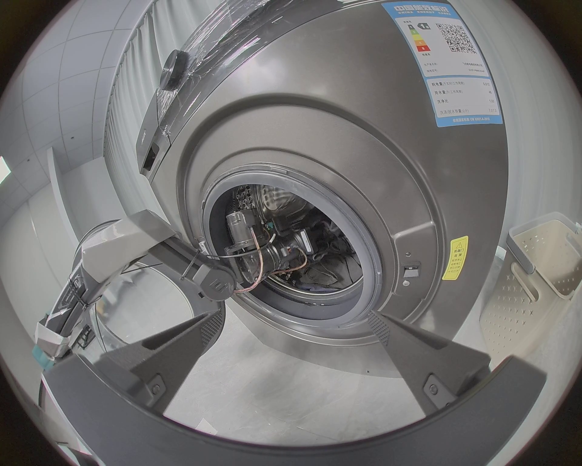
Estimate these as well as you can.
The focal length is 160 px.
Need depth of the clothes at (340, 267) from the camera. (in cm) 34.4 centimetres
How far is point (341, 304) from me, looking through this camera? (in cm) 28.5 centimetres
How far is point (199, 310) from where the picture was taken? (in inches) 12.8 inches
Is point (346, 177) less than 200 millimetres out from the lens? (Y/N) Y
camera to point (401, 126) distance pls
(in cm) 8.6 centimetres
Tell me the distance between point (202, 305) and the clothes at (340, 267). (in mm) 339 millimetres
